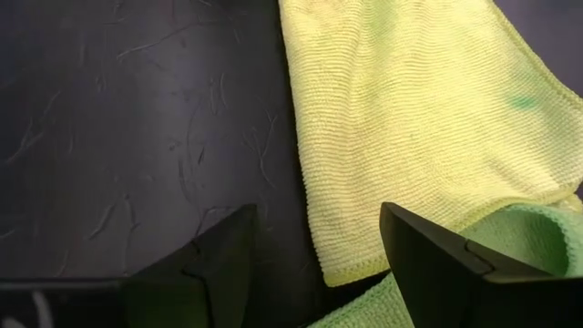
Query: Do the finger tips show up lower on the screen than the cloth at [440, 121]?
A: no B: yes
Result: B: yes
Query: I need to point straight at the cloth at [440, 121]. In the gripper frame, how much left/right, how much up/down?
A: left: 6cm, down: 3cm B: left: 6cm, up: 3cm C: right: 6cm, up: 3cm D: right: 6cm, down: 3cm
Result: C: right: 6cm, up: 3cm
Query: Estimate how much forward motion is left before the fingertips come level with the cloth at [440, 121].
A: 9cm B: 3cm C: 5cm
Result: C: 5cm
